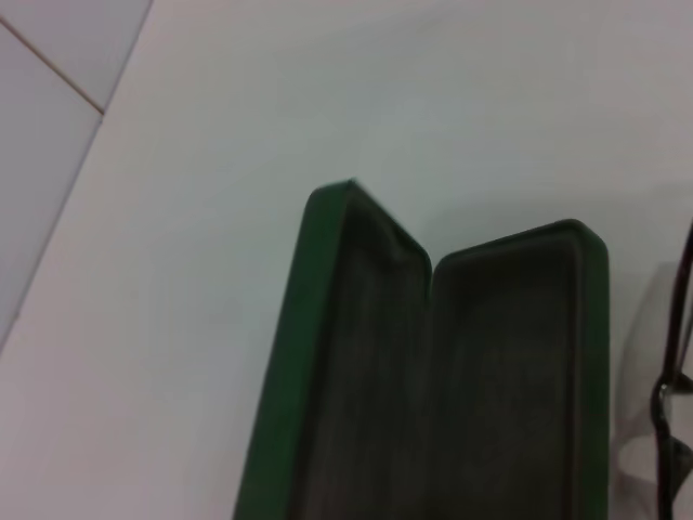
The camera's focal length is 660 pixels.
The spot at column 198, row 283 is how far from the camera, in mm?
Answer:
about 341 millimetres
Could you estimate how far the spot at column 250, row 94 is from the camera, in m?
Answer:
about 0.390 metres
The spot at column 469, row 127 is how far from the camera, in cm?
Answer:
about 30.2 centimetres
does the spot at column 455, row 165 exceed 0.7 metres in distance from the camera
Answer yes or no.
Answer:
no
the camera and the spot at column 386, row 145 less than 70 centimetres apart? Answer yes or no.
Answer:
yes
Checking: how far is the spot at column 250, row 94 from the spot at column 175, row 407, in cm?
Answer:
about 18.7 centimetres
